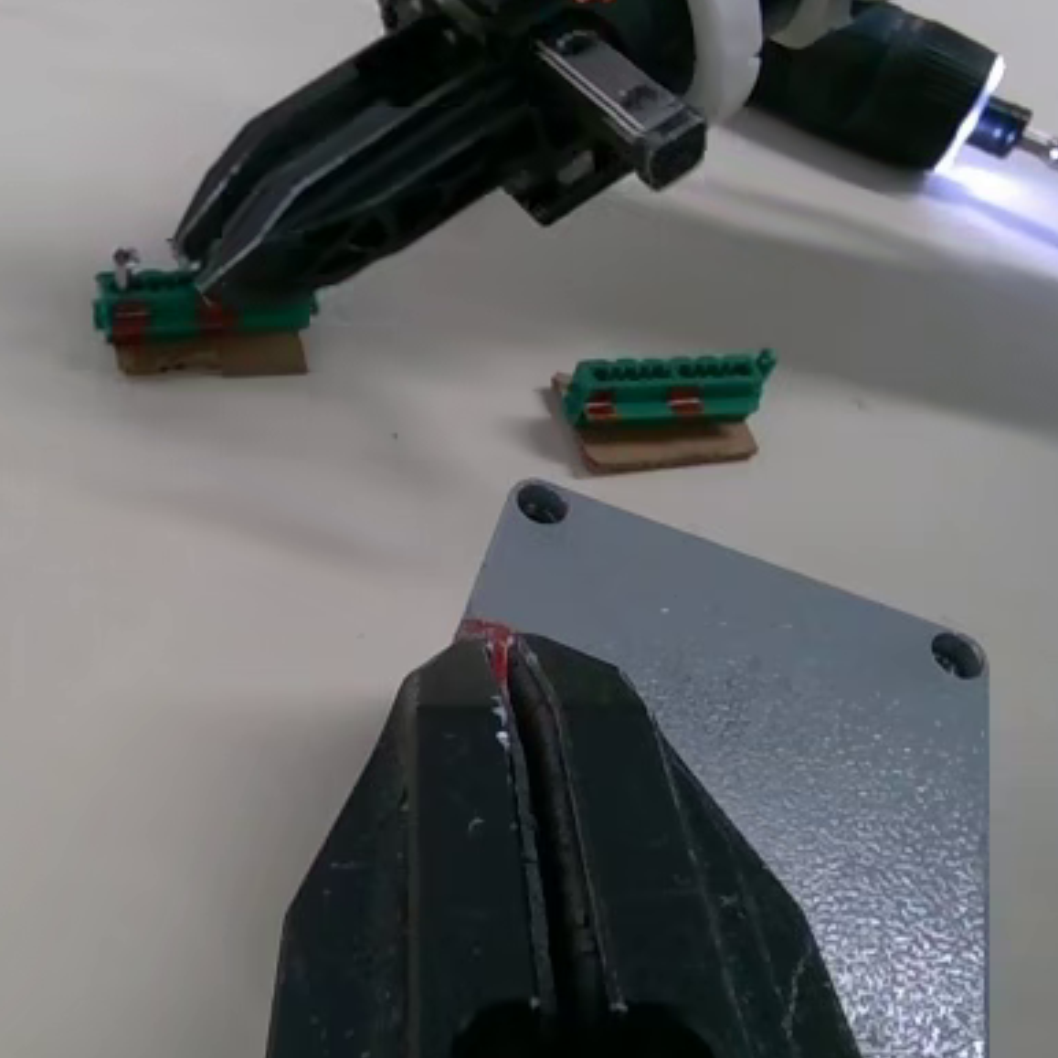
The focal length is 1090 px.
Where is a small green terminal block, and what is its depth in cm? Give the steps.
Position in the image: (675, 390)
Opposite edges: (562, 397), (762, 384)
Size in the image = sqrt((762 - 562)^2 + (397 - 384)^2) = 200 px
True size: about 4.6 cm
Distance from the camera = focal length * true size / size in the image = 1090 * 4.6 / 200 = 25.1 cm
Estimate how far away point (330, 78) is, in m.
0.218
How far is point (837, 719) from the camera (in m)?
0.136
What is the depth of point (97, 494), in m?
0.219
